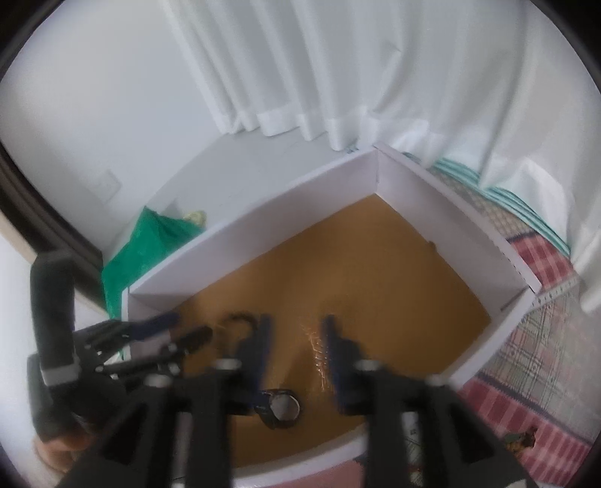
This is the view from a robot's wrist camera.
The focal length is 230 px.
1. what depth is point (439,109) at
No need to be exact.
Looking through the camera, point (439,109) is about 0.27 metres away.
2. Point (441,231) and point (341,148): which is further from the camera?
Out of point (441,231) and point (341,148), the one further from the camera is point (341,148).
3. distance camera point (166,255)
No need to be exact.
In this image, the depth of point (166,255) is roughly 0.39 metres.
